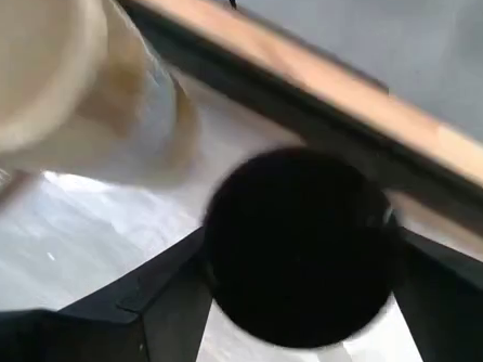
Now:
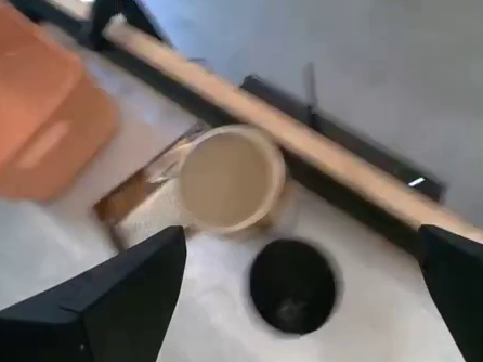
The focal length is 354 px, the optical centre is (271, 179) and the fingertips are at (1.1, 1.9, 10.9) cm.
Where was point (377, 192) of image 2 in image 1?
[307, 78]
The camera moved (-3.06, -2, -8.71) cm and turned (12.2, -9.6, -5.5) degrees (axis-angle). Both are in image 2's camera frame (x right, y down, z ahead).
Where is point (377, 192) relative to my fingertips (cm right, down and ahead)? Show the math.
Match in image 1: (307, 78)
Lens distortion: small
Without the rotation = (307, 78) rotated by (-12.2, 9.6, 5.5) degrees = (372, 161)
Parallax in y = 161 − 192 = -31 px
Pixels from centre = 161 − 179 = -18 px
Depth = (focal length × move down − pixels from centre × move ahead) ÷ parallax = (354 × (-2) − (-18) × (-8.71)) ÷ (-31) = (-708 − 156.78) ÷ (-31) = -864.78 ÷ (-31) = 27.9 cm
Right of the camera = (x − centre x) × depth ÷ focal length = (377 − 271) × 27.9 ÷ 354 = 8.4 cm
Down from the camera = (y − centre y) × depth ÷ focal length = (192 − 179) × 27.9 ÷ 354 = 1.0 cm
Offset = (right, down, depth) − fingertips = (8.4, 1.0, 27.9) − (1.1, 1.9, 10.9) = (7.3, -0.9, 17.0) cm
Between the fingers? no
